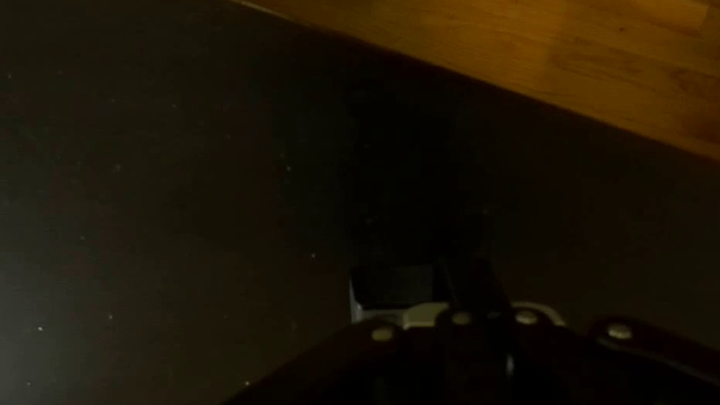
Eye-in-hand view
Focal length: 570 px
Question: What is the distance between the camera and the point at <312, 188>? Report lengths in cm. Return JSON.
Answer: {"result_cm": 18}

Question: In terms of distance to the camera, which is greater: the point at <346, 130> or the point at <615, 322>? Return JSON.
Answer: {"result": "point at <346, 130>"}

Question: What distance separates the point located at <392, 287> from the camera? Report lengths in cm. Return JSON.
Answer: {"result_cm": 18}

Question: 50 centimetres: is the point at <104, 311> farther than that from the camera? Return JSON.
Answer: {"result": false}

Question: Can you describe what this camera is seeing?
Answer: A dark, nearly black surface dotted with small pale specks fills most of the view, with a strip of warm brown wood across the upper right. At the bottom, the dark gripper with its round metal fasteners is beside a dark object with a pale edge. The lighting is dim.

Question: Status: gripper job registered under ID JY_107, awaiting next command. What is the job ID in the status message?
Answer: JY_107

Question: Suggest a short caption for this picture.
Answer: Gripper over a dark, speckled surface

